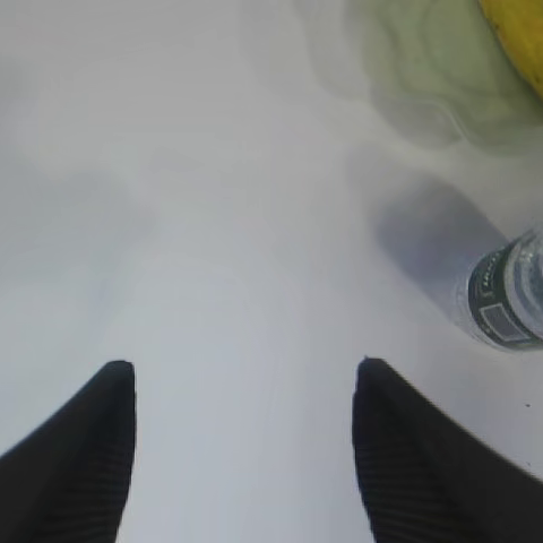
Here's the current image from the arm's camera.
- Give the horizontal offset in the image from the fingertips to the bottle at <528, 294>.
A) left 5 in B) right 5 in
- B
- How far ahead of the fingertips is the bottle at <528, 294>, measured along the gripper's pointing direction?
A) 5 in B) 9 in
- A
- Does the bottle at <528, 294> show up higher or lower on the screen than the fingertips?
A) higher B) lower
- A
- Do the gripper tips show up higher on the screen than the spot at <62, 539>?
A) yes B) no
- A
